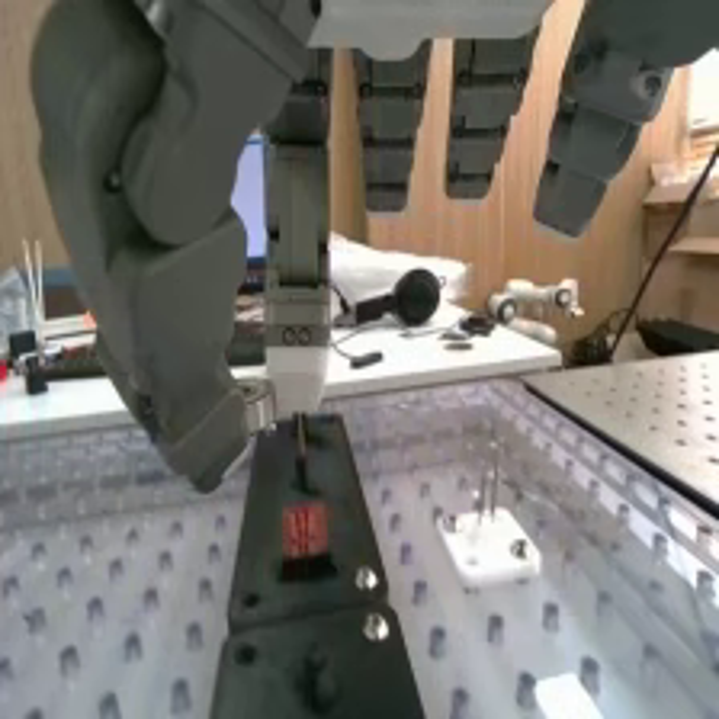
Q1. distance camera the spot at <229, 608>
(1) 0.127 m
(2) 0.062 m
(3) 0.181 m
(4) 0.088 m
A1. 3

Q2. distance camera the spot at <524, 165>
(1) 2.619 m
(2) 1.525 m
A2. 1

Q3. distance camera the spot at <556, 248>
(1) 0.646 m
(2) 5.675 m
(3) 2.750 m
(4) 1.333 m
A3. 3

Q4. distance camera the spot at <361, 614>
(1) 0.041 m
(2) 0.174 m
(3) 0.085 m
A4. 2

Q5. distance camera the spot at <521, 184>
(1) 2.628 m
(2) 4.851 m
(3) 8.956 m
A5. 1

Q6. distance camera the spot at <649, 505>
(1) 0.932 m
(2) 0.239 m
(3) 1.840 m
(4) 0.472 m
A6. 2

